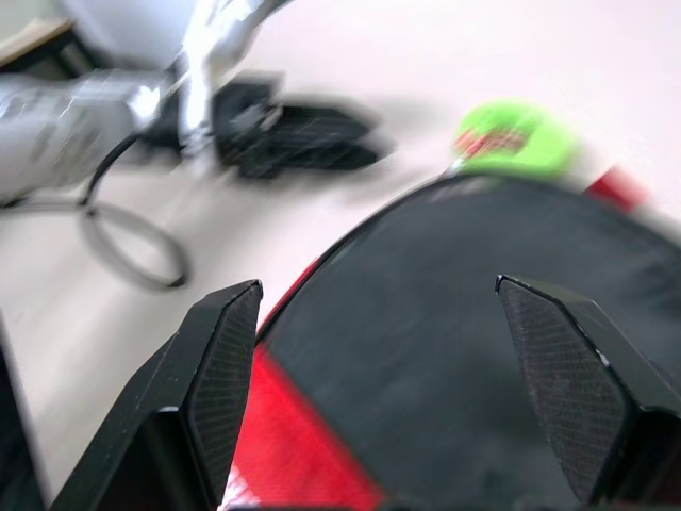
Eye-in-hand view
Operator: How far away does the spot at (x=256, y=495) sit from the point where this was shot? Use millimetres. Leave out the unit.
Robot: 164
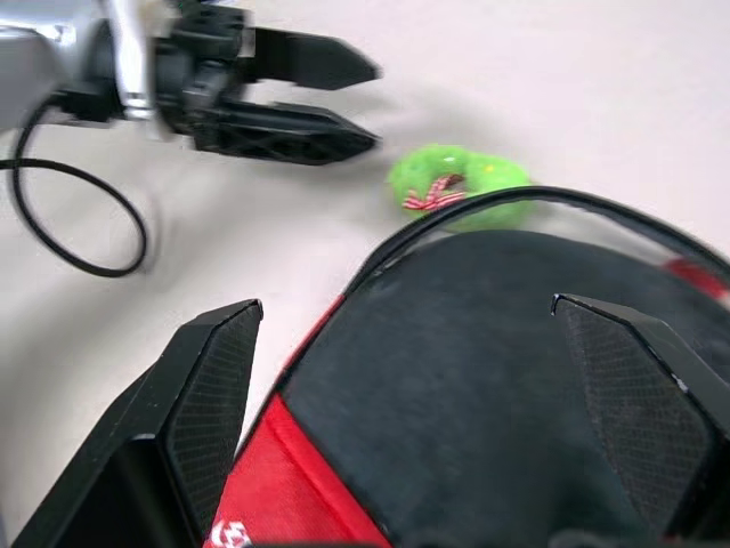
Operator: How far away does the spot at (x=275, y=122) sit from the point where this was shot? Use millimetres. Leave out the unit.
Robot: 222
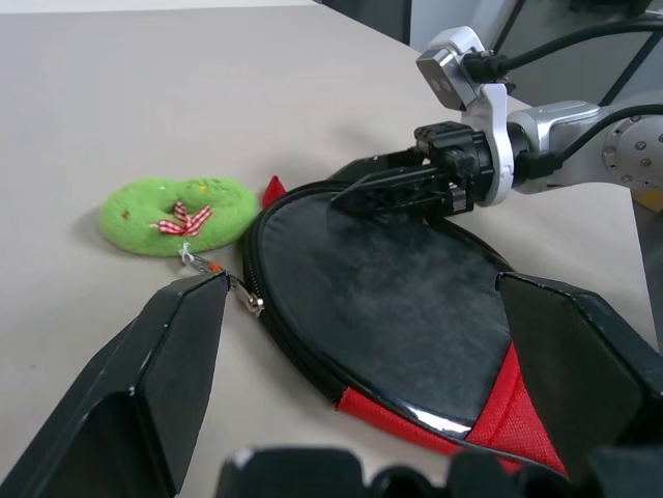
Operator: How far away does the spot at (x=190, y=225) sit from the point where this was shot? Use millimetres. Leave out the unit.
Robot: 206
